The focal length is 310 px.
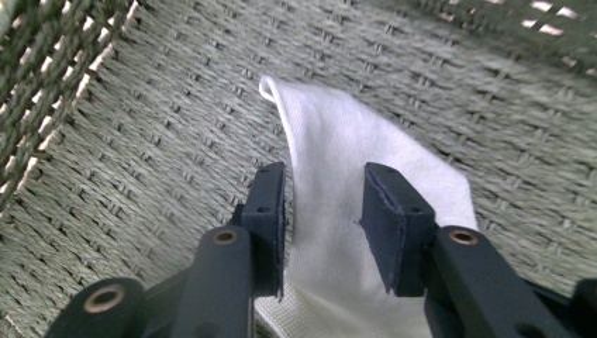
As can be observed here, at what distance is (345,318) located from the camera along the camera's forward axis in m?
0.111

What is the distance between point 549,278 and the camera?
0.119 metres

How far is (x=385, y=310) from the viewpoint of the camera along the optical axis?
0.106 m

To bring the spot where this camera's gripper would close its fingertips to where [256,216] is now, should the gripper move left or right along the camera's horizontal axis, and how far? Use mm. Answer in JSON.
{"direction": "left", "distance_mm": 19}

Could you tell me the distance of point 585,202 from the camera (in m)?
0.120

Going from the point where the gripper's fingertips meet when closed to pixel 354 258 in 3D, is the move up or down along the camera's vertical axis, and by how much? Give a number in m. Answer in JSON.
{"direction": "down", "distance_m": 0.027}

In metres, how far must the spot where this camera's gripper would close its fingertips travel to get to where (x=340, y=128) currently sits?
0.023

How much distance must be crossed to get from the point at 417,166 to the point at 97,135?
0.546ft

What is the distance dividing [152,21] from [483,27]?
169mm

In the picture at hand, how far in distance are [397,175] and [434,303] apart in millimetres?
37

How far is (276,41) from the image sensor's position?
15.5cm

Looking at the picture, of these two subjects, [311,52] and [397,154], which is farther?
[311,52]

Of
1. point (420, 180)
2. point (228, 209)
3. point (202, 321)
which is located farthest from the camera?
point (228, 209)

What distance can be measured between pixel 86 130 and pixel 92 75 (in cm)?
3.1

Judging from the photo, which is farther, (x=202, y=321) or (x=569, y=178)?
(x=569, y=178)

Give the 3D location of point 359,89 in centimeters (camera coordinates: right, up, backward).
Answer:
(2.9, 3.7, -14.4)

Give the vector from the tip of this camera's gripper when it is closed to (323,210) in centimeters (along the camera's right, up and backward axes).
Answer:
(0.0, -0.9, -0.1)

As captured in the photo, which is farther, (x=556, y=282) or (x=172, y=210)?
(x=172, y=210)

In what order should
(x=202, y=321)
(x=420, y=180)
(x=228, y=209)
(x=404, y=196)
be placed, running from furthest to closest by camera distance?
(x=228, y=209) > (x=420, y=180) > (x=404, y=196) > (x=202, y=321)

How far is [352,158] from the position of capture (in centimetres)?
11.7

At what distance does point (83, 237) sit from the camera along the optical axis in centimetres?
16.3

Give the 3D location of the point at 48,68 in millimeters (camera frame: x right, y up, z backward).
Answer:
(-123, 49, -150)

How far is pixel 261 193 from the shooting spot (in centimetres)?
8.3

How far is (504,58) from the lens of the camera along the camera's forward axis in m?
0.132

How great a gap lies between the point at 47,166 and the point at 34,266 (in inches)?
2.16

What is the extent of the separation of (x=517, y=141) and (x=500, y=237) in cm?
4.1

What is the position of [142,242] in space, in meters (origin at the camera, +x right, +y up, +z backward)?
(-0.079, -0.038, -0.155)
